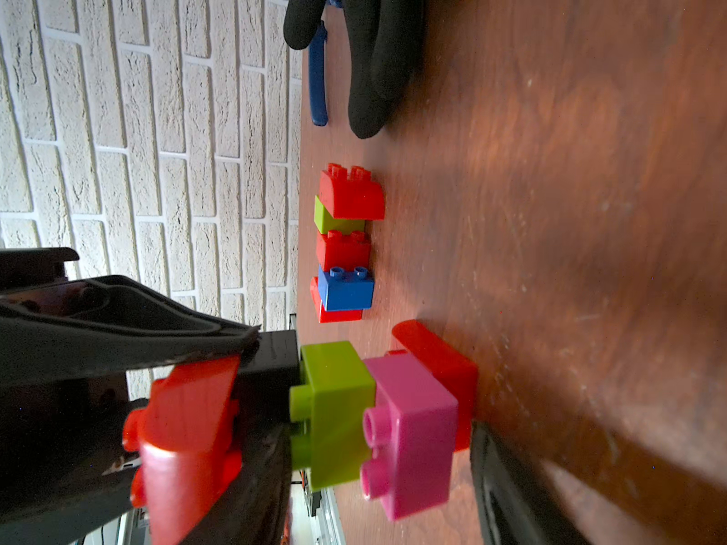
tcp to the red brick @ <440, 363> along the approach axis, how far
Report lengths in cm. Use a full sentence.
Looking down the gripper's axis, the fingertips are behind the red brick @ <440, 363> by 2.1 cm.
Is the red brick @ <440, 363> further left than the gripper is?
nope
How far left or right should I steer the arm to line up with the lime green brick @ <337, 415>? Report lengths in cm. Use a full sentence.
Seen from the wrist camera, the lime green brick @ <337, 415> is offset from the fingertips by 1.5 cm to the left.
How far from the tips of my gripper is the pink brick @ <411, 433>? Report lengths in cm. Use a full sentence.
The distance from the fingertips to the pink brick @ <411, 433> is 1.7 cm.
